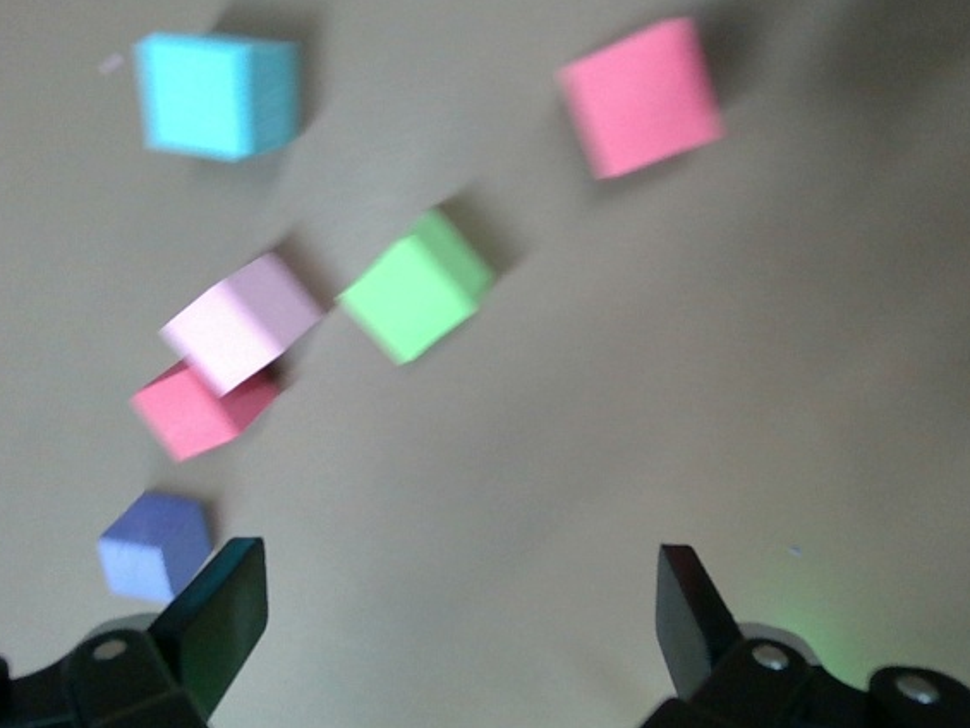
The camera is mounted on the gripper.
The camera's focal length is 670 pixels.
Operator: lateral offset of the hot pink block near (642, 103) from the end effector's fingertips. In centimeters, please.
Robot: My estimate is 7.9 cm to the right.
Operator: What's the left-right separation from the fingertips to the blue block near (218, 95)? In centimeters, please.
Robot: Roughly 14.7 cm to the left for the blue block near (218, 95).
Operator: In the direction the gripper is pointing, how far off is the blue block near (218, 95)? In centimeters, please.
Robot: The blue block near (218, 95): 21.5 cm.
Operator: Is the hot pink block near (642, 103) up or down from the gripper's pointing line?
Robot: To aim directly at the hot pink block near (642, 103), the end effector must shift, in its own frame, up.
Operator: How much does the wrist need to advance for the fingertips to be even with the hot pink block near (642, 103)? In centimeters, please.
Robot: 18.0 cm from the fingertips.
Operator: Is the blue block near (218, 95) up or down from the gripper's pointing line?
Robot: To aim directly at the blue block near (218, 95), the end effector must shift, in its own frame, up.
